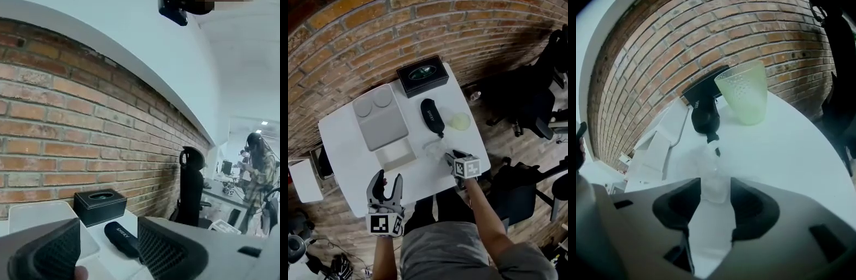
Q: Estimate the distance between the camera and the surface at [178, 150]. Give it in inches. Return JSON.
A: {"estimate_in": 46.8}
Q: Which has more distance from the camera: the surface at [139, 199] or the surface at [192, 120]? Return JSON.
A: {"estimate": "surface at [192, 120]"}
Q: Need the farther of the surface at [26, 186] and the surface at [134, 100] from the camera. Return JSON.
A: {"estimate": "surface at [134, 100]"}
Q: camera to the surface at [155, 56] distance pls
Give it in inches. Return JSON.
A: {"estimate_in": 20.8}
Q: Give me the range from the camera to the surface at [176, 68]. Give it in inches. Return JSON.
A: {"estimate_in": 27.7}
